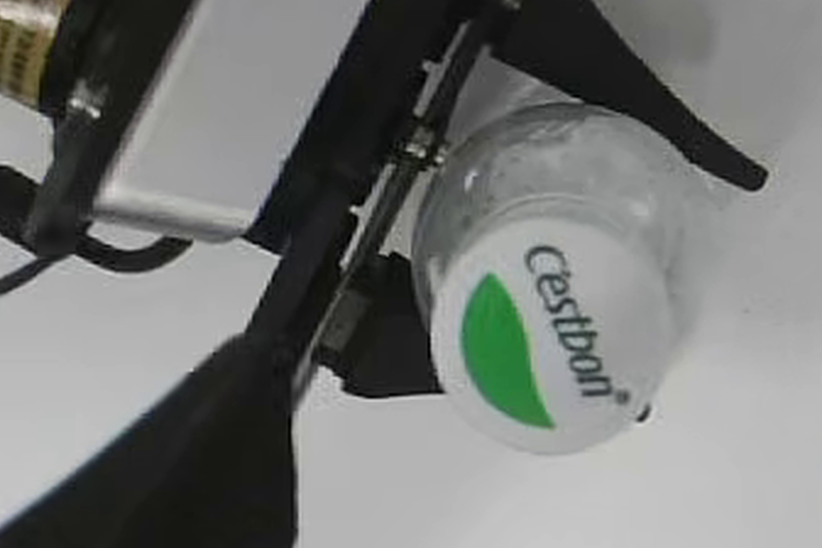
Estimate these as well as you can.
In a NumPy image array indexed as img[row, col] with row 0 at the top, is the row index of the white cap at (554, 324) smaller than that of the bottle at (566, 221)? No.
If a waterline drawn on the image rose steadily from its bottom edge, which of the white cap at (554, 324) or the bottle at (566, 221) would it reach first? The white cap.
